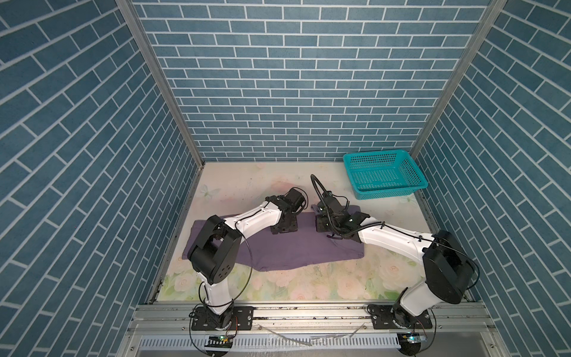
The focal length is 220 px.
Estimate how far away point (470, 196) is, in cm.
84.0
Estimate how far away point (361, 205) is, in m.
1.039
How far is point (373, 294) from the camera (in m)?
0.808
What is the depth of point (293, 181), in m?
1.149
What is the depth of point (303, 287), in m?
0.821
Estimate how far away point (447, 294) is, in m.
0.457
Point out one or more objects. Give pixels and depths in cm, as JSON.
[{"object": "teal plastic basket", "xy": [373, 180], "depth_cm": 115.9}]
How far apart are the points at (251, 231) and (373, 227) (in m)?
0.316
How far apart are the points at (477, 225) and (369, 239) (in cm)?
52.2
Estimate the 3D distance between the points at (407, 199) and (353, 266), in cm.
45.8
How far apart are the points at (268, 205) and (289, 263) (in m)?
0.342
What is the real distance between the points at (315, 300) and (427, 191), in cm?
78.2
